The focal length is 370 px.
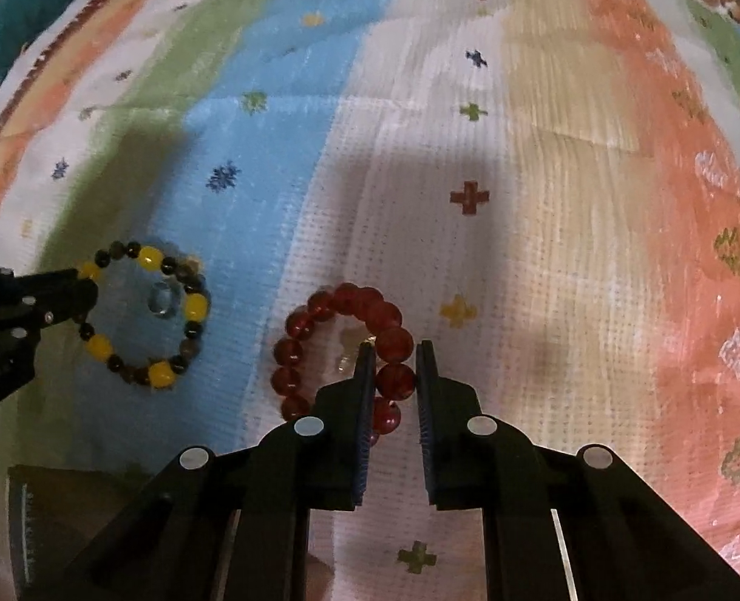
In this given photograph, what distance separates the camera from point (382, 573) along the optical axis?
0.133m

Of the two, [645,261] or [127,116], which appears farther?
[127,116]

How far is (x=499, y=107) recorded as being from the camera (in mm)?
194

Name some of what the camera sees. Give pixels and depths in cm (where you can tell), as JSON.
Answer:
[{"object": "red bead bracelet", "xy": [342, 303]}, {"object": "striped cloth", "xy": [586, 172], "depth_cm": 17.7}, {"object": "gold ring", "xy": [349, 355]}]

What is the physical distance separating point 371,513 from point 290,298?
10.5cm

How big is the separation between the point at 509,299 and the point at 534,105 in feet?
0.428

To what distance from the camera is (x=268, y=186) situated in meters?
0.195

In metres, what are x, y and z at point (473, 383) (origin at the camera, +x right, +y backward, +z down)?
(0.044, -0.154, 0.036)

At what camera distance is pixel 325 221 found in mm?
184

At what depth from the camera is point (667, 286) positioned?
0.157 metres

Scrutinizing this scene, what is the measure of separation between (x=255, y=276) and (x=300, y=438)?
11.8cm

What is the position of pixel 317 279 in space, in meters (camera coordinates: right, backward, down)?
(-0.025, -0.176, -0.010)

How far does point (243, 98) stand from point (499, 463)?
255 mm

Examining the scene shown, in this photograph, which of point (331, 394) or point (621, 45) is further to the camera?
point (621, 45)

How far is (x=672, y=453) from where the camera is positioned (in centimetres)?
13.2

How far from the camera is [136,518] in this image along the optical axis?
0.171ft

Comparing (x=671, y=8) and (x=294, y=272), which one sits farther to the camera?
(x=671, y=8)

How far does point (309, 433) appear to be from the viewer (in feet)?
0.261
